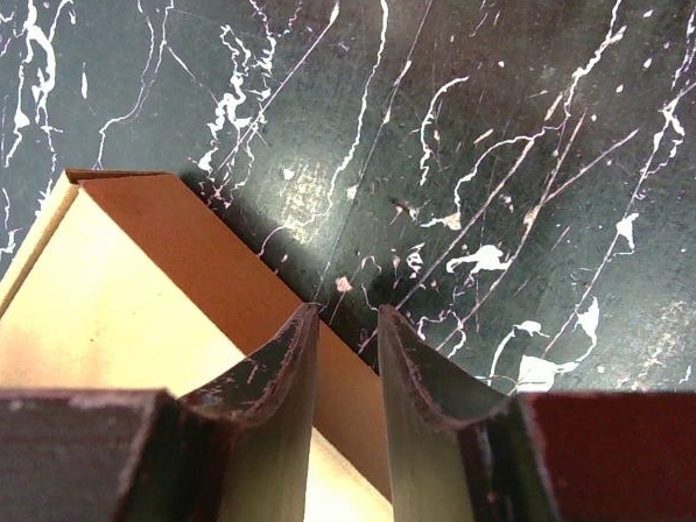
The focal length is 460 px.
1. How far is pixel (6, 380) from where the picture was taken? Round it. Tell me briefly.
Estimated at 17cm.
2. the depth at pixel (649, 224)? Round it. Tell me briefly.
About 15cm.
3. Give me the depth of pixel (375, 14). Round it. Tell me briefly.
It's 16cm away.
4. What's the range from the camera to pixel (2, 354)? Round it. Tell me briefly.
Roughly 17cm.
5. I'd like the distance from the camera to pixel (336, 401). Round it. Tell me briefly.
Somewhere near 16cm.
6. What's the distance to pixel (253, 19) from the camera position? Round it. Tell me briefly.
Around 17cm.
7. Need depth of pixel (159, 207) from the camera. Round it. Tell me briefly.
Pixel (159, 207) sits about 16cm away.
